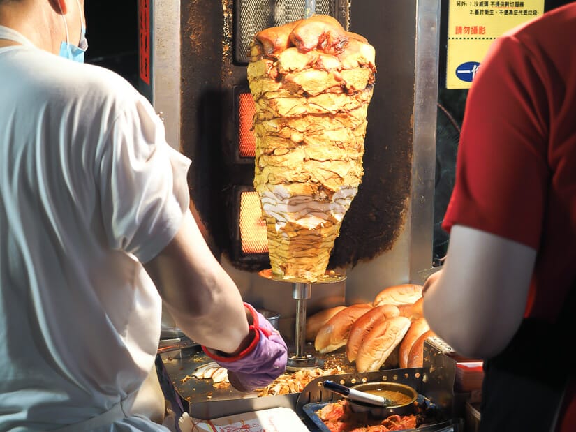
The glowing red heating element at (246, 125) lies at roughly 2.42 meters from the camera.
Of the serving spoon at (357, 394) and the pile of bread roll at (375, 329), the one in front from the camera's view is the serving spoon.
Of the metal skewer rod at (301, 314) and the metal drip tray at (311, 393), the shallower in depth is the metal drip tray.
The distance from the camera to pixel (342, 42) is 2.20 meters.
The distance between the lens and pixel (461, 35) is 2.73 meters.
